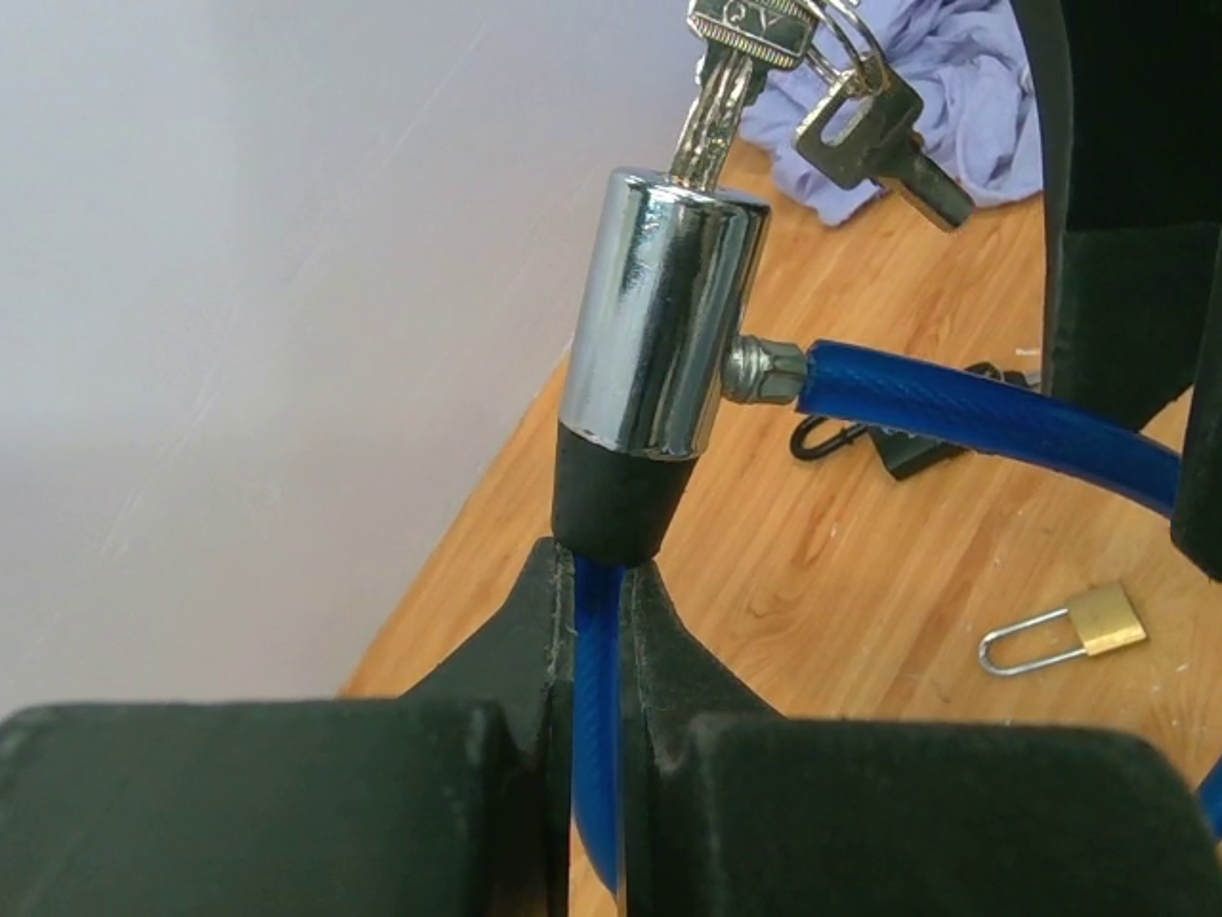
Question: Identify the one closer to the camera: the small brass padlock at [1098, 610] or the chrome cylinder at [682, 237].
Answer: The closer one is the chrome cylinder.

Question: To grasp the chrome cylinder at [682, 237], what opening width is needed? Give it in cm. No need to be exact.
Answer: Around 2 cm, I'd say.

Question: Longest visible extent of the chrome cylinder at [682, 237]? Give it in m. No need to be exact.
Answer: 0.04 m, roughly.

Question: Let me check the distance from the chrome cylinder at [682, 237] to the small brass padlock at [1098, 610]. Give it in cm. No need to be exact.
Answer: Somewhere around 36 cm.

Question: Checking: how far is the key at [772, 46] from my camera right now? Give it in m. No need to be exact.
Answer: Maybe 0.11 m.

